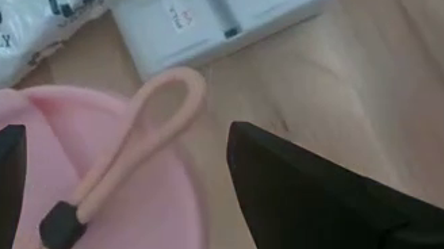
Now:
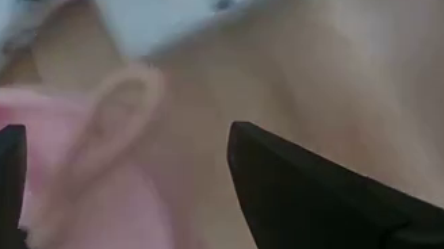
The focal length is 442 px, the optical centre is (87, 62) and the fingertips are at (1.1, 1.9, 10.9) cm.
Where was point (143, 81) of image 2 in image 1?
[186, 82]
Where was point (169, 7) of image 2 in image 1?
[184, 31]
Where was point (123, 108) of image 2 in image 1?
[164, 106]
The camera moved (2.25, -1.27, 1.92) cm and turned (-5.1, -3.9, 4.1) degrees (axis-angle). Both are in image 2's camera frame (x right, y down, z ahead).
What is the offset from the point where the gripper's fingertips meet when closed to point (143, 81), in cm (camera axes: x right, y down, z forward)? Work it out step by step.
Match in image 1: (186, 82)
Lens distortion: small
Corrected for the turn = (186, 82) rotated by (5.1, 3.9, -4.1) degrees = (218, 34)
Parallax in x = 218 − 143 = 75 px
Pixels from centre = 218 − 87 = 131 px
Depth = (focal length × move right − pixels from centre × move ahead) / parallax = (442 × 2.25 − 131 × 1.92) / 75 = (994.5 − 251.52) / 75 = 742.98 / 75 = 9.9 cm
Right of the camera = (x − centre x) × depth / focal length = (143 − 87) × 9.9 / 442 = 1.3 cm
Down from the camera = (y − centre y) × depth / focal length = (81 − 62) × 9.9 / 442 = 0.4 cm
Offset = (right, down, depth) − fingertips = (1.3, 0.4, 9.9) − (1.1, 1.9, 10.9) = (0.2, -1.5, -1.0) cm
Between the fingers? maybe
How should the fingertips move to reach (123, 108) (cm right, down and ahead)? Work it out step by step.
Match in image 1: (164, 106)
Lens distortion: small
Corrected for the turn = (164, 106) rotated by (5.1, 3.9, -4.1) degrees = (197, 60)
Parallax in x = 197 − 123 = 74 px
Pixels from centre = 197 − 87 = 110 px
Depth = (focal length × move right − pixels from centre × move ahead) / parallax = (442 × 2.25 − 110 × 1.92) / 74 = (994.5 − 211.2) / 74 = 783.3 / 74 = 10.6 cm
Right of the camera = (x − centre x) × depth / focal length = (123 − 87) × 10.6 / 442 = 0.9 cm
Down from the camera = (y − centre y) × depth / focal length = (108 − 62) × 10.6 / 442 = 1.1 cm
Offset = (right, down, depth) − fingertips = (0.9, 1.1, 10.6) − (1.1, 1.9, 10.9) = (-0.2, -0.8, -0.3) cm
Between the fingers? yes
